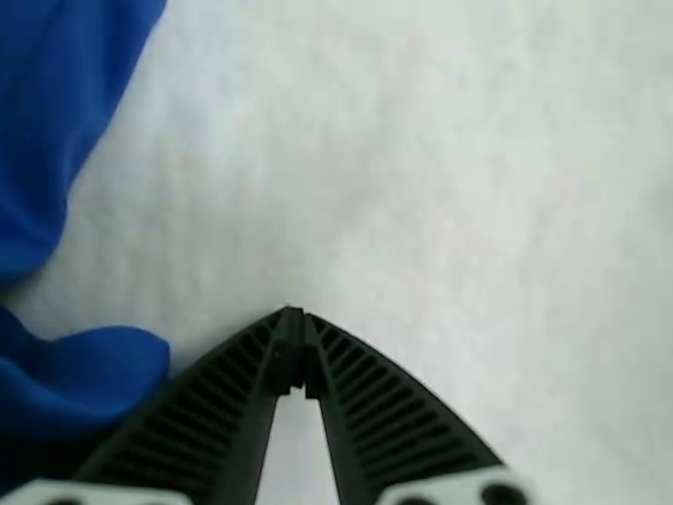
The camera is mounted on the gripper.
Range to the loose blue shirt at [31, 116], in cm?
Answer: 10.0 centimetres
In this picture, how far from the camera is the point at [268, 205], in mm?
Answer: 125 millimetres
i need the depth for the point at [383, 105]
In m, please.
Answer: 0.120 metres
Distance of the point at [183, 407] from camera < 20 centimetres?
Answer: yes
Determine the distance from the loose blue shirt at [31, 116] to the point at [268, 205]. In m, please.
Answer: 0.050 metres
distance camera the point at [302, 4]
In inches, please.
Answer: 4.7 inches
